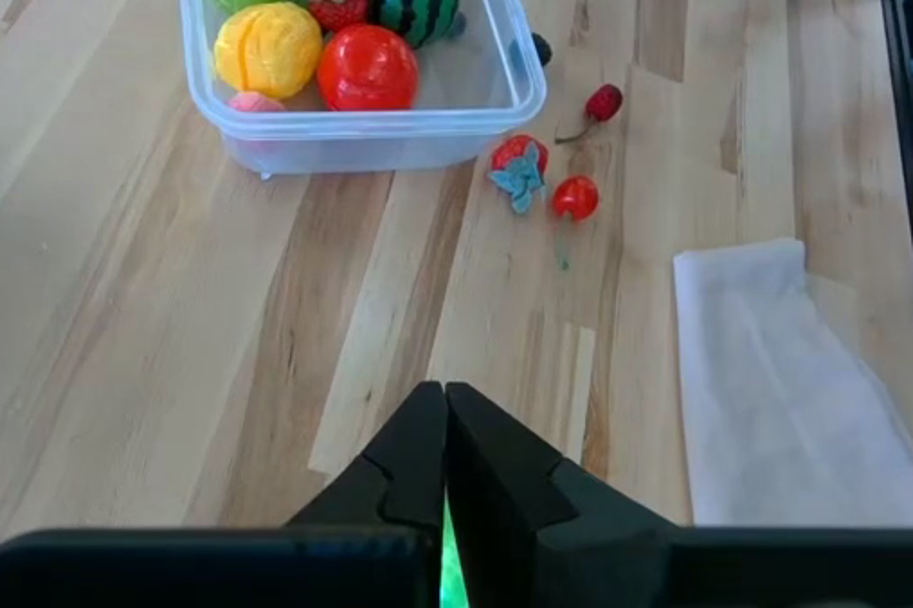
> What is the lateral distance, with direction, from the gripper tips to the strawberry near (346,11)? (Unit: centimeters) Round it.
Left by 4 centimeters.
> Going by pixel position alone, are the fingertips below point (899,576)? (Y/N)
N.
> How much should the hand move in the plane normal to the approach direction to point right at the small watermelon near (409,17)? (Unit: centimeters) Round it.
Left by 1 centimeter / up by 10 centimeters.
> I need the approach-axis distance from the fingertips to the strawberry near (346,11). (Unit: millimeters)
~267 millimeters.
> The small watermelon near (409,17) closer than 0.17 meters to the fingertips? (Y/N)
N.
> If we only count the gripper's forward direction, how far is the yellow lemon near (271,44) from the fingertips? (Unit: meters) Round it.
~0.24 meters.
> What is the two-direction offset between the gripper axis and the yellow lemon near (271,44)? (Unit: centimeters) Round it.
It's 8 centimeters left and 8 centimeters up in the gripper's frame.
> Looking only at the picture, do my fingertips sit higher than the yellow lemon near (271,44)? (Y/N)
N.
